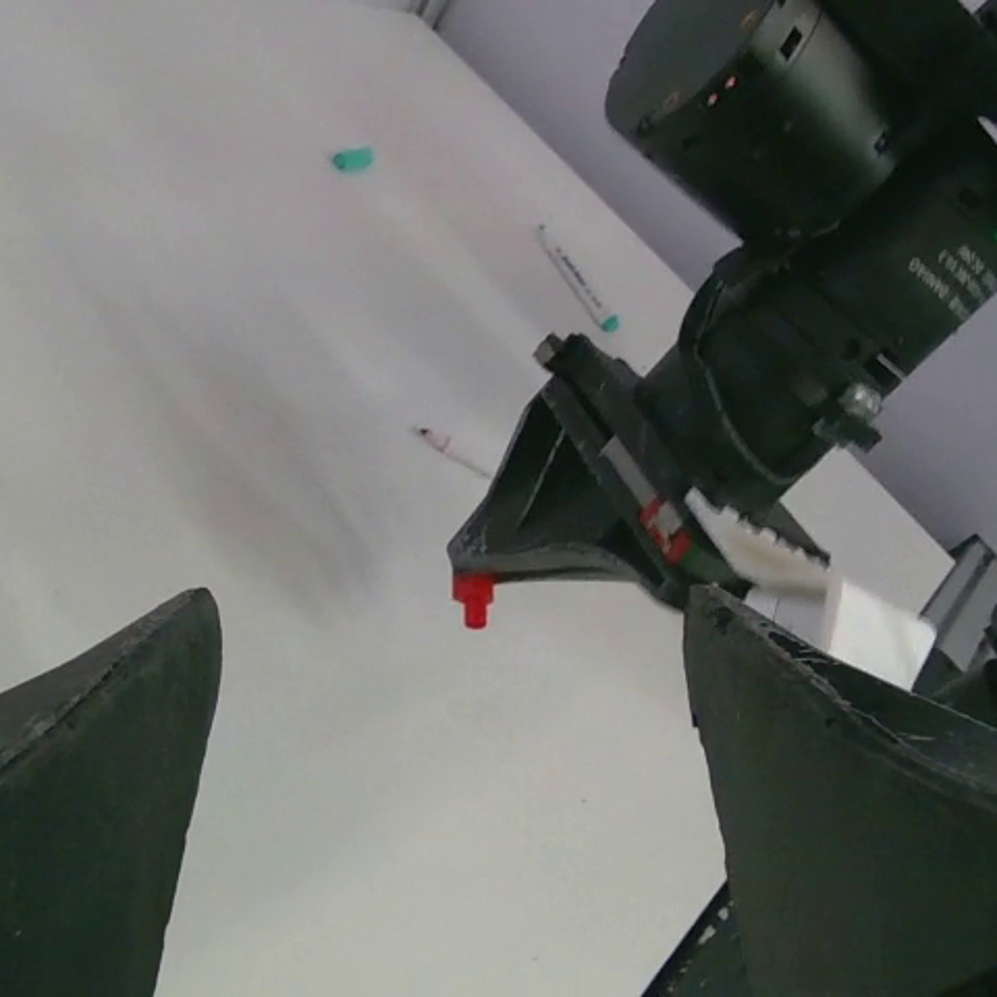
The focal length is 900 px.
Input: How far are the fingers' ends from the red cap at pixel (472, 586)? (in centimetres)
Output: 19.1 cm
